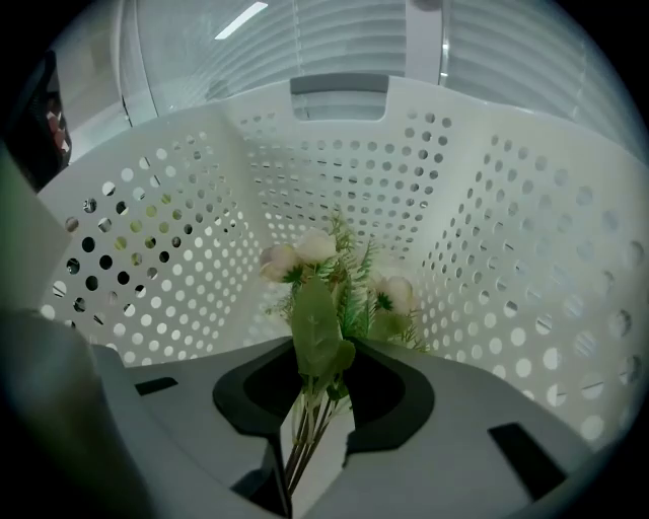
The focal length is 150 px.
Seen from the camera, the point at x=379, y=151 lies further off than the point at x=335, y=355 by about 4.1 cm.
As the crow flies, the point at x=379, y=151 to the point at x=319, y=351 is 17.0 cm.
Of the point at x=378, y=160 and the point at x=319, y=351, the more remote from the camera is the point at x=378, y=160.
